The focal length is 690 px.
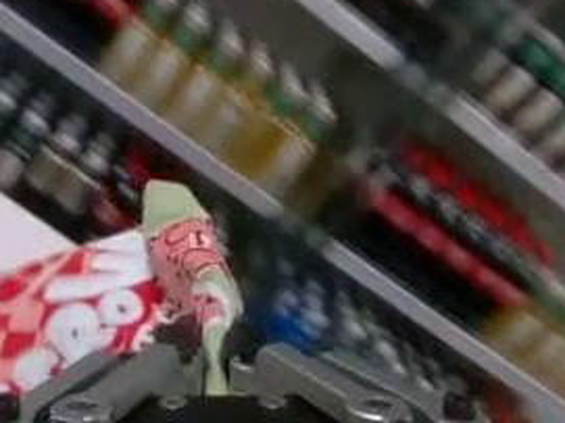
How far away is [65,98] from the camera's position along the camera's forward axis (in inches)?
54.18

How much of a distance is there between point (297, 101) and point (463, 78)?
11.31 inches

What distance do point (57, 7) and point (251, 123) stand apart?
1.361 feet

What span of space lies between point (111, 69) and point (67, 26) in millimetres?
114

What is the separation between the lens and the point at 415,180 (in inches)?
53.58

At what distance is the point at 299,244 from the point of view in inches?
52.40

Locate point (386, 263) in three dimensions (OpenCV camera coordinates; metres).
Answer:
(0.192, 0.097, 1.374)

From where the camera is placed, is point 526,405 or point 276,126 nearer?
point 276,126

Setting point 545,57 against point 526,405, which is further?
point 526,405

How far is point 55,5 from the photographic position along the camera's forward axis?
1.169 meters

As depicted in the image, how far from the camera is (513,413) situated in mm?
1688

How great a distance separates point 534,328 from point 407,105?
56.0cm

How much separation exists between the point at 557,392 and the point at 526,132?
0.575m

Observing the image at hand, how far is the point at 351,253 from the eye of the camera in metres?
1.308

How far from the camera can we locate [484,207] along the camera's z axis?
148.0cm

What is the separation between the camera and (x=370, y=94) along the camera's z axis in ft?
4.480

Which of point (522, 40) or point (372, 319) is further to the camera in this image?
point (372, 319)

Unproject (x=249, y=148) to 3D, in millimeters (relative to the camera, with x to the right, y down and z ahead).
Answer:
(-67, -119, 1299)

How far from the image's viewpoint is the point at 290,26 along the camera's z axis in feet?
4.899

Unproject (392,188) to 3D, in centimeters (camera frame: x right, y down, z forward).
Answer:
(19.9, -4.5, 132.8)

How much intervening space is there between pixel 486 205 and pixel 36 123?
92.0 cm
